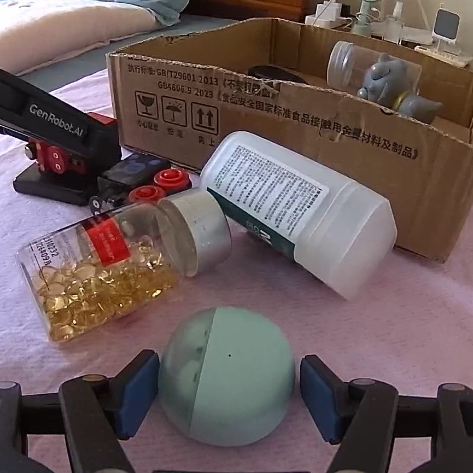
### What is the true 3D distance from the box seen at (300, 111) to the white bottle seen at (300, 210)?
About 7.3 cm.

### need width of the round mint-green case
About 4.4 cm.

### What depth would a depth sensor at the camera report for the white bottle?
About 16.2 cm.

